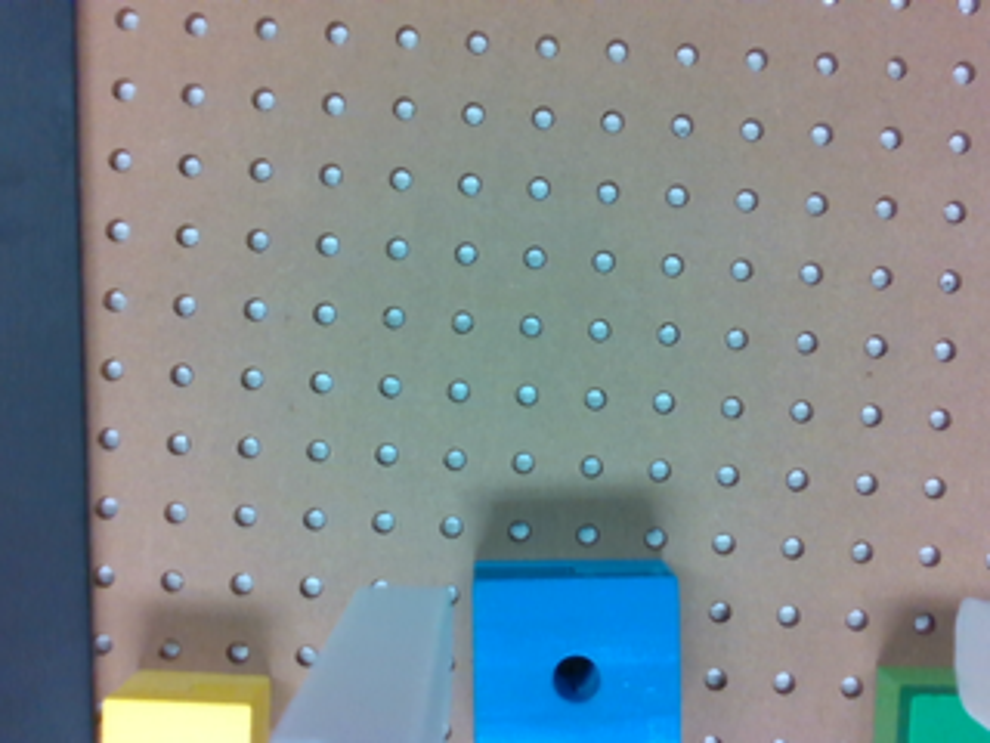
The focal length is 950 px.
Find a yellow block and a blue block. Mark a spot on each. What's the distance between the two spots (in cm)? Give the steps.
Yellow block: at (184, 707), depth ≈ 32.3 cm
Blue block: at (576, 642), depth ≈ 32.1 cm
Difference in the image plane ≈ 13.4 cm
Depth difference = 32.3 - 32.1 = 0.2 cm
Distance = √(difference in the image plane² + depth difference²) = √(13.4² + 0.2²) = 13.4 cm
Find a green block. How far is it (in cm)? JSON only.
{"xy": [932, 707], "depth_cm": 32.5}
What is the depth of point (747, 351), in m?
0.349
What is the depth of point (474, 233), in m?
0.347
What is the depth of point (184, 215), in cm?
34.7
